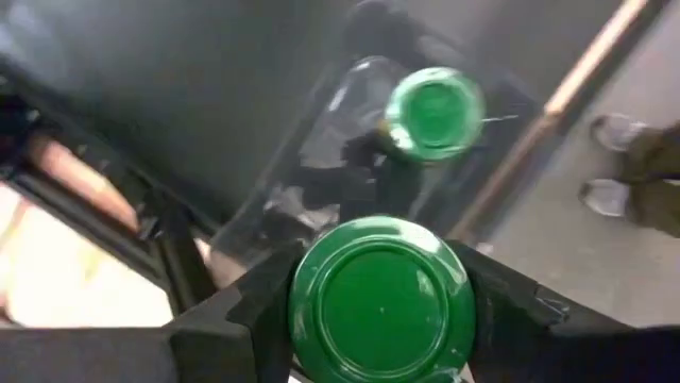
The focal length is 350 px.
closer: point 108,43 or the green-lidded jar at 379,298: The green-lidded jar at 379,298
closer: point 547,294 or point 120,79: Point 547,294
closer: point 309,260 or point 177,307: Point 309,260
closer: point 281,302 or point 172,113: Point 281,302
